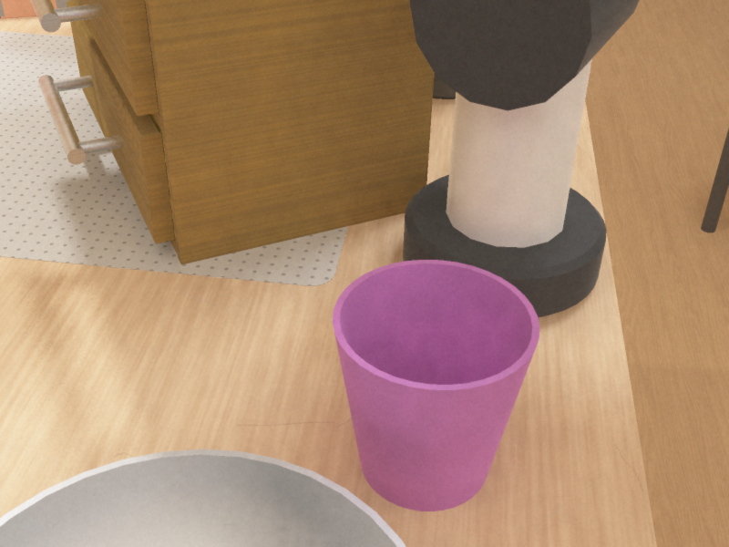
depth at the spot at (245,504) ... 0.36 m
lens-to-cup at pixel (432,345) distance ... 0.42 m
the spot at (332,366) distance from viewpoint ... 0.47 m
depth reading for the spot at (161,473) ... 0.36 m
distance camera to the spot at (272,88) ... 0.50 m
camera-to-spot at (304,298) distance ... 0.52 m
